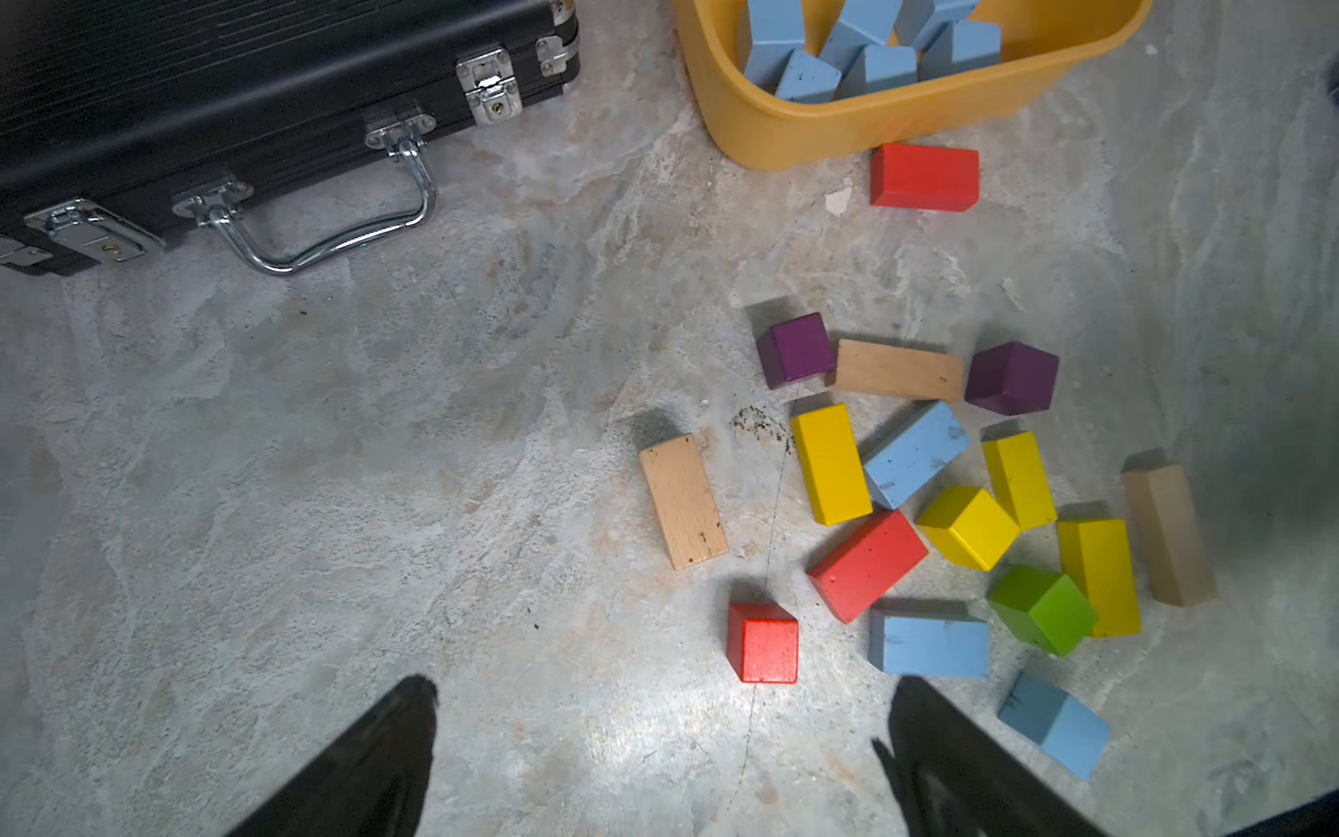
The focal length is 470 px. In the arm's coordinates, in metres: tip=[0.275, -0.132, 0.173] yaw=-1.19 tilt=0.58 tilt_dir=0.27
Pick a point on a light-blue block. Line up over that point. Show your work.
Light-blue block: at (923, 448)
Going straight down, the gripper lands at: (639, 558)
Offset right in the image: about 0.160 m
Offset up in the image: about 0.058 m
Image right, in the arm's axes = (cos(yaw), sin(yaw)) = (cos(-1.19), sin(-1.19)) = (0.372, -0.928)
Image up, in the arm's axes = (-sin(yaw), cos(yaw)) = (0.928, 0.372)
Move = offset right * image right + offset up * image up = 0.160 * (0.372, -0.928) + 0.058 * (0.928, 0.372) = (0.113, -0.127) m
Goal = tip + move = (0.275, -0.132) + (0.113, -0.127) = (0.388, -0.259) m
Length of the move = sqrt(0.113^2 + (-0.127)^2) = 0.170 m
Lined up to begin with (within 0.02 m)? 0.170 >= 0.02, so no
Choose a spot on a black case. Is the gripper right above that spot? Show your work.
Black case: at (155, 97)
Going straight down, the gripper lands at: (639, 558)
Offset right in the image: about -0.208 m
Offset up in the image: about 0.192 m
Image right, in the arm's axes = (cos(yaw), sin(yaw)) = (cos(-1.19), sin(-1.19)) = (0.372, -0.928)
Image up, in the arm's axes = (-sin(yaw), cos(yaw)) = (0.928, 0.372)
Move = offset right * image right + offset up * image up = -0.208 * (0.372, -0.928) + 0.192 * (0.928, 0.372) = (0.101, 0.264) m
Goal = tip + move = (0.275, -0.132) + (0.101, 0.264) = (0.376, 0.132) m
Length of the move = sqrt(0.101^2 + 0.264^2) = 0.283 m
Lined up (within 0.02 m)? 0.283 >= 0.02, so no
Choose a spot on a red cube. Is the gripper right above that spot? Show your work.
Red cube: at (881, 553)
Going straight down, the gripper lands at: (639, 558)
Offset right in the image: about 0.133 m
Offset up in the image: about 0.004 m
Image right, in the arm's axes = (cos(yaw), sin(yaw)) = (cos(-1.19), sin(-1.19)) = (0.372, -0.928)
Image up, in the arm's axes = (-sin(yaw), cos(yaw)) = (0.928, 0.372)
Move = offset right * image right + offset up * image up = 0.133 * (0.372, -0.928) + 0.004 * (0.928, 0.372) = (0.053, -0.122) m
Goal = tip + move = (0.275, -0.132) + (0.053, -0.122) = (0.328, -0.254) m
Length of the move = sqrt(0.053^2 + (-0.122)^2) = 0.133 m
Lined up (within 0.02 m)? 0.133 >= 0.02, so no
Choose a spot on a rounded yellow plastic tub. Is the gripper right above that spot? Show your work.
Rounded yellow plastic tub: at (769, 132)
Going straight down, the gripper lands at: (639, 558)
Offset right in the image: about 0.064 m
Offset up in the image: about 0.207 m
Image right, in the arm's axes = (cos(yaw), sin(yaw)) = (cos(-1.19), sin(-1.19)) = (0.372, -0.928)
Image up, in the arm's axes = (-sin(yaw), cos(yaw)) = (0.928, 0.372)
Move = offset right * image right + offset up * image up = 0.064 * (0.372, -0.928) + 0.207 * (0.928, 0.372) = (0.216, 0.018) m
Goal = tip + move = (0.275, -0.132) + (0.216, 0.018) = (0.491, -0.114) m
Length of the move = sqrt(0.216^2 + 0.018^2) = 0.217 m
Lined up (within 0.02 m)? 0.217 >= 0.02, so no
